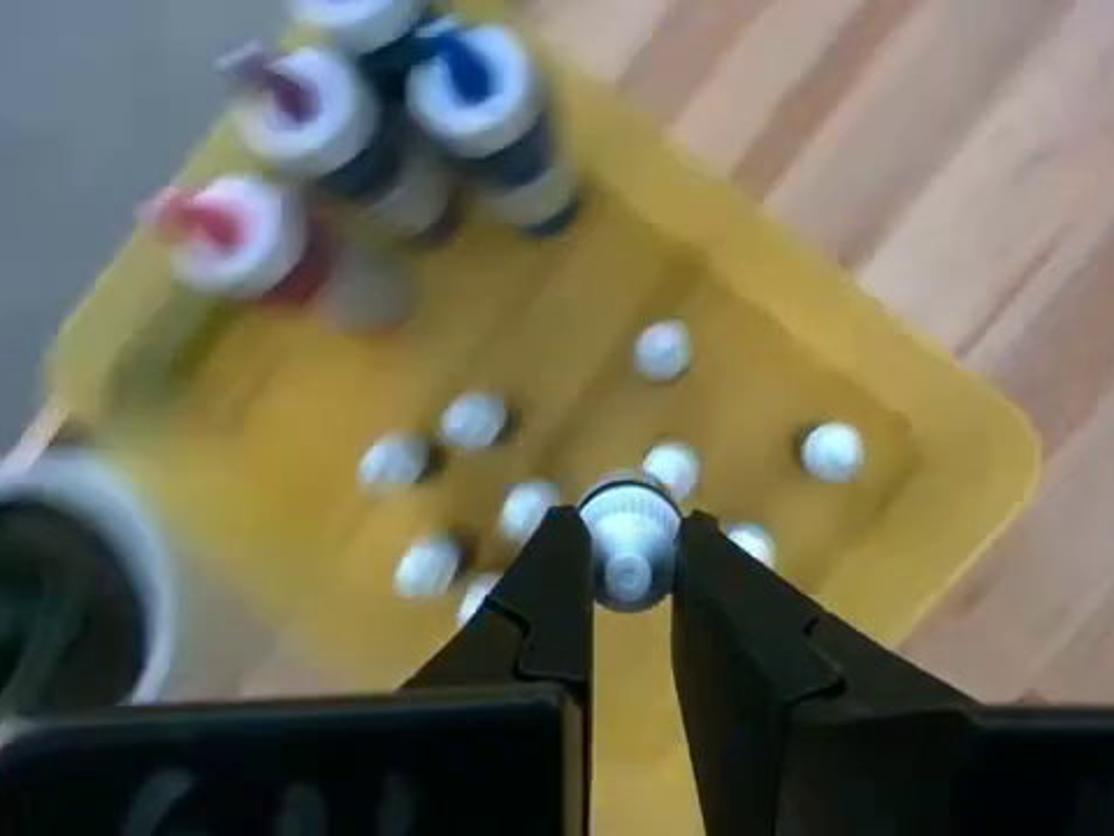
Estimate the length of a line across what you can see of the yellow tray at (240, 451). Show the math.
Physical size ~ 23.6 cm
Opposite edges: (342, 674), (722, 184)
Size in pixels = sqrt((722 - 342)**2 + (674 - 184)**2) = 620 px
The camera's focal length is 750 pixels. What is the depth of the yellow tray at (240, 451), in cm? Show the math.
Distance = focal length * physical size / size in pixels = 750 * 23.6 / 620 = 28.5 cm
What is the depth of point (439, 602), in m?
0.29
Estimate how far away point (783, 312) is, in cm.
27.1
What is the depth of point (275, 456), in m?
0.29
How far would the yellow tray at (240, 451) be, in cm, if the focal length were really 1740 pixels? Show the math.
Distance = focal length * physical size / size in pixels = 1740 * 23.6 / 620 = 66.2 cm
